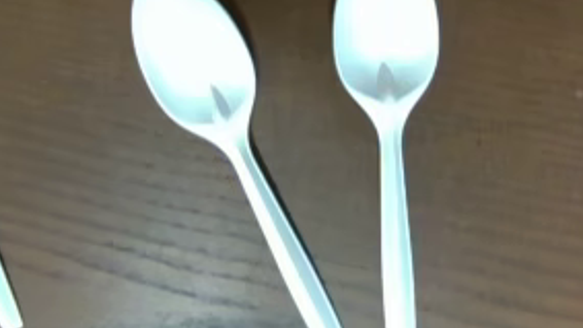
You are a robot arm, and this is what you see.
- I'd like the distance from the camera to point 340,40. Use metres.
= 0.233
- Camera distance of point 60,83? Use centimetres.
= 24.3
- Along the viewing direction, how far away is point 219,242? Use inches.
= 10.0
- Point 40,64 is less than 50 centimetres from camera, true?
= Yes
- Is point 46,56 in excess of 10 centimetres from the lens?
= Yes
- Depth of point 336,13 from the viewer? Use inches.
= 9.1
